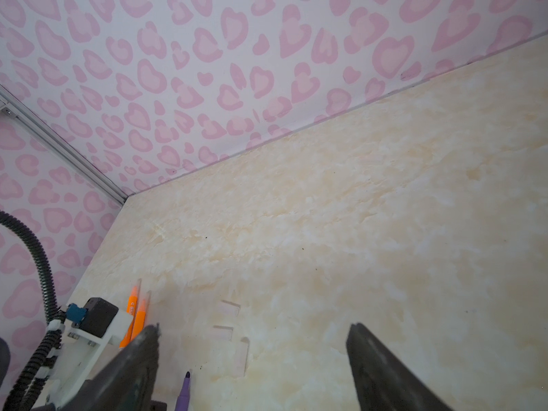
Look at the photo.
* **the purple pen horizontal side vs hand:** left
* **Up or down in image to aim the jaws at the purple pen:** down
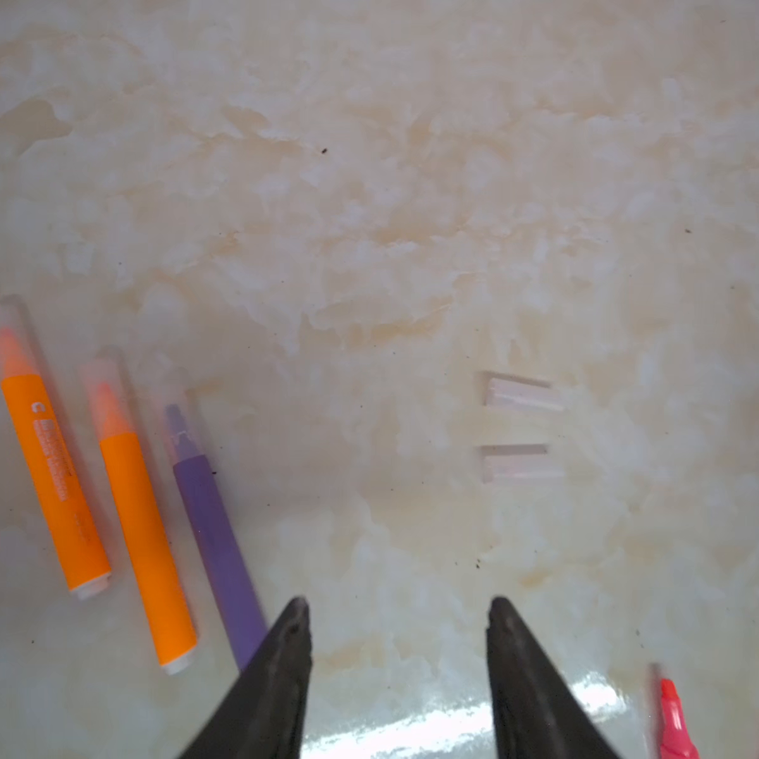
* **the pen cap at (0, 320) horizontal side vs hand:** left
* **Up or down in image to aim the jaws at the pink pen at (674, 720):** down
